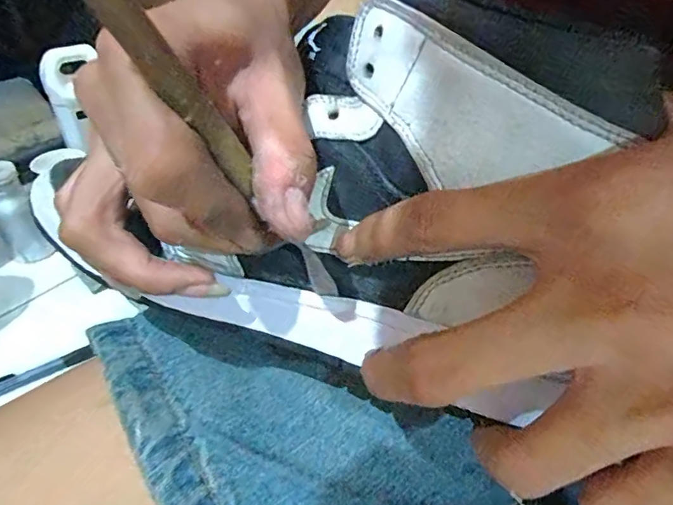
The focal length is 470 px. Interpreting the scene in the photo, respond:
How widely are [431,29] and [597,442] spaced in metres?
0.121

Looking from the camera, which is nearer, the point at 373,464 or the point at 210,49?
the point at 210,49

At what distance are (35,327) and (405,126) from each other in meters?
0.471

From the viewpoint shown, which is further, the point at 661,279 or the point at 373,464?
the point at 373,464

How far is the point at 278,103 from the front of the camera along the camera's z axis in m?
0.156

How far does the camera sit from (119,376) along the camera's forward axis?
20.8cm

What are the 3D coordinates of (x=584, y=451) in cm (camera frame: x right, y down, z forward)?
(5.9, 4.7, 11.3)

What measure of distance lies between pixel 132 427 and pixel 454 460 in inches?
5.57

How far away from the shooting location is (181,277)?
0.546ft

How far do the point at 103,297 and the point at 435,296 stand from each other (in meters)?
0.473

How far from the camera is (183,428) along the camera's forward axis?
0.197 metres

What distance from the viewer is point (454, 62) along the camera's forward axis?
0.140m

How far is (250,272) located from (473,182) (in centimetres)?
9.1

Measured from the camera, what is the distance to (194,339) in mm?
234

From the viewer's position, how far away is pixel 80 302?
0.506 m

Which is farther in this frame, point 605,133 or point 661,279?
point 605,133

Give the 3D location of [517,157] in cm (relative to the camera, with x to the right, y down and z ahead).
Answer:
(5.2, -2.7, 13.6)

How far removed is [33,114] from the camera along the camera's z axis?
2.458ft

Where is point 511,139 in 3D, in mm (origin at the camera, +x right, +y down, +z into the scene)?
(50, -32, 136)

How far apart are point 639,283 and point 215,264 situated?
139 millimetres

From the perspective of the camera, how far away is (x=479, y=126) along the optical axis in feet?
0.456

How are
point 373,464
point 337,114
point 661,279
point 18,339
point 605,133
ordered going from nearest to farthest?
1. point 661,279
2. point 605,133
3. point 337,114
4. point 373,464
5. point 18,339

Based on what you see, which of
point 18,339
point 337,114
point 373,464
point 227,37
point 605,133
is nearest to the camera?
point 605,133
